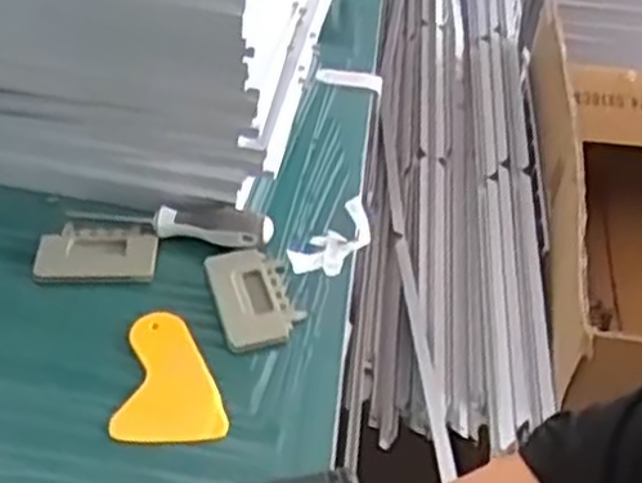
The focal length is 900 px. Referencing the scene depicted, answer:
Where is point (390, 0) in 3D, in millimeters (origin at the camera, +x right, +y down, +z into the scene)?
(96, -331, 1231)

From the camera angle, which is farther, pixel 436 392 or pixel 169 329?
pixel 436 392

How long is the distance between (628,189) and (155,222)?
68.4 centimetres

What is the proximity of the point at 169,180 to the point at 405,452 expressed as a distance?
0.30 metres

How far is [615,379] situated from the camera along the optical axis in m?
0.71

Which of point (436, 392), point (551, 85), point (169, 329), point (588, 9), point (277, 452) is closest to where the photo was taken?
point (169, 329)

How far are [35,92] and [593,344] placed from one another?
0.46 meters

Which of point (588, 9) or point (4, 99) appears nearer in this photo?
point (4, 99)

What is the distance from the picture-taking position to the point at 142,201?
699mm

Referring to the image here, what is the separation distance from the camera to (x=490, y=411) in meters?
0.79

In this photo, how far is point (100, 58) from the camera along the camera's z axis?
0.61m

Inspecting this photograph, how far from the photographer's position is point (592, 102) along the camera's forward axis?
1.14m

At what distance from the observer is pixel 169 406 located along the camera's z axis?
573 mm

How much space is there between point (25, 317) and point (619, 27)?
1147 millimetres

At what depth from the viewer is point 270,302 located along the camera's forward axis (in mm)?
640

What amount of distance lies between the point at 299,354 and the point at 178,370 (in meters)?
0.33

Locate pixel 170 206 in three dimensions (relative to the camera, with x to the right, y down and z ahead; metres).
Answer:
(-0.115, -0.026, 0.684)

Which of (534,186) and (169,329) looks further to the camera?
(534,186)

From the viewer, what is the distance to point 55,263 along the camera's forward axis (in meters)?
0.65

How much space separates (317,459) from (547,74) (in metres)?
0.56

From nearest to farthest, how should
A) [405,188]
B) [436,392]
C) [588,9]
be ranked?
[436,392], [405,188], [588,9]

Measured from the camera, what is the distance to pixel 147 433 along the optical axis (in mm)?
557

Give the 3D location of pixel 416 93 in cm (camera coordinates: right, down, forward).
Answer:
(11.6, -18.1, 110.0)
